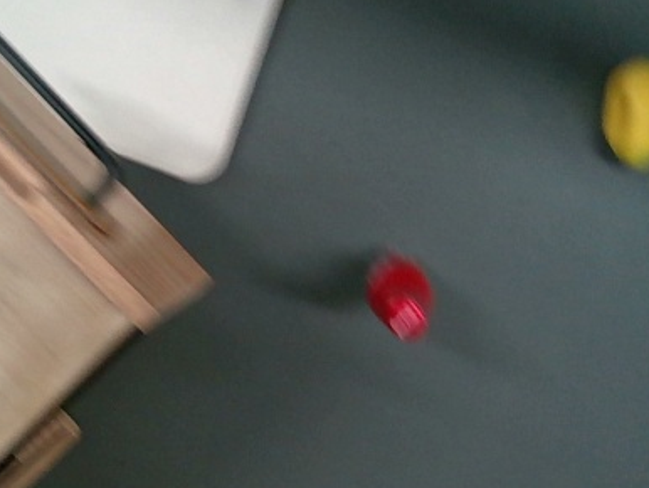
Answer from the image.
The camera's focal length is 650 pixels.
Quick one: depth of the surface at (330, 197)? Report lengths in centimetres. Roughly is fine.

Its depth is about 63 cm.

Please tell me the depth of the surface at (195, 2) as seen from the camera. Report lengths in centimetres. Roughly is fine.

61 cm from the camera.

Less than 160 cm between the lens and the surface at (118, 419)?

yes

